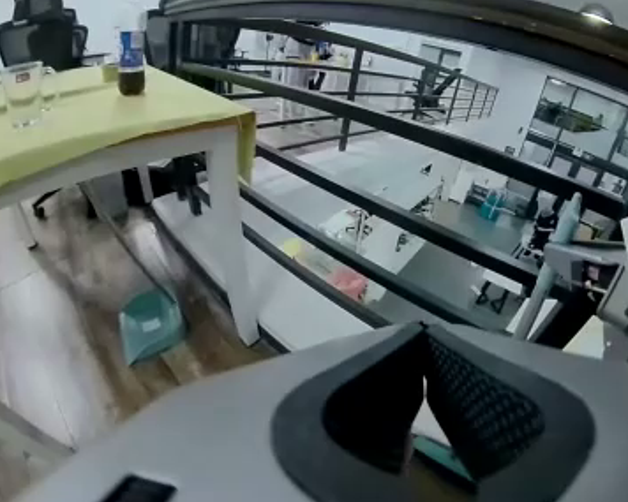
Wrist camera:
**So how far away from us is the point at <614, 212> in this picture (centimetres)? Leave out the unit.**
20.9

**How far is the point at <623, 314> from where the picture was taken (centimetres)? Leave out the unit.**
10.7

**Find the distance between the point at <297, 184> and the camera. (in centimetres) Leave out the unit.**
167.5

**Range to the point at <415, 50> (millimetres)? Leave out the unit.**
3655

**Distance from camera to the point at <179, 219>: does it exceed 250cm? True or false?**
False.

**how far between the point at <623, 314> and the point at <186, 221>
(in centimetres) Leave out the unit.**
148.8

